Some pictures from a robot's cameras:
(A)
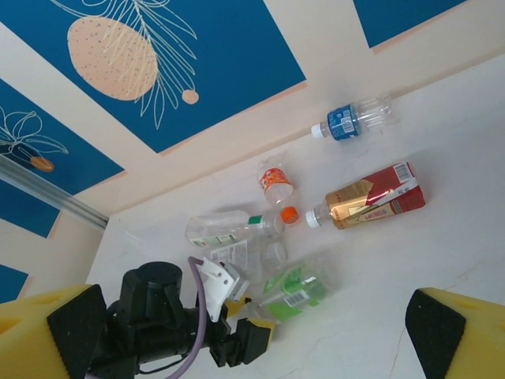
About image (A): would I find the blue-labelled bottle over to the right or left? right
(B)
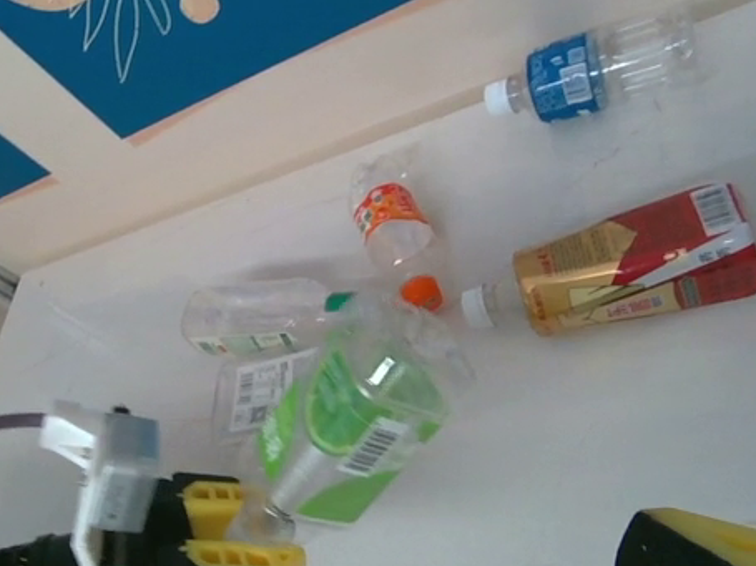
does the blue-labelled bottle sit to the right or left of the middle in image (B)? right
